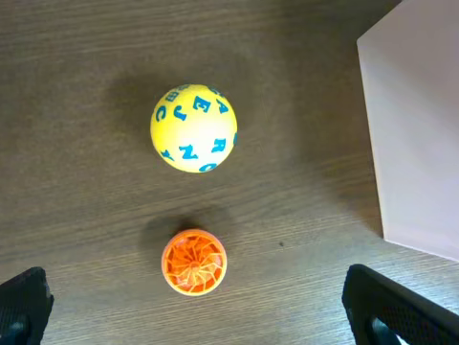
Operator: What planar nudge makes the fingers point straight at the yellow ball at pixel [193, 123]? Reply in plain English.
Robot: That's 0.4 cm left and 1.0 cm up.
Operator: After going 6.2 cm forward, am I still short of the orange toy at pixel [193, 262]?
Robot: yes
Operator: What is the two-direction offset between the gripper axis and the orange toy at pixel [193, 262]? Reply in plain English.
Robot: It's 0.4 cm left and 9.5 cm down.
